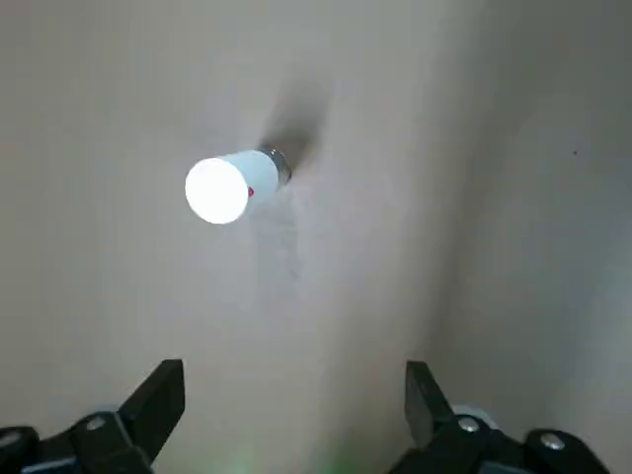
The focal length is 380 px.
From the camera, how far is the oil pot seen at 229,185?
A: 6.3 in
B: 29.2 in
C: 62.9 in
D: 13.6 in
D
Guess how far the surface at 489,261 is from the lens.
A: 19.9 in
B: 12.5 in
A
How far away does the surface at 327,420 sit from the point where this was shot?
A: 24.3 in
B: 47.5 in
A
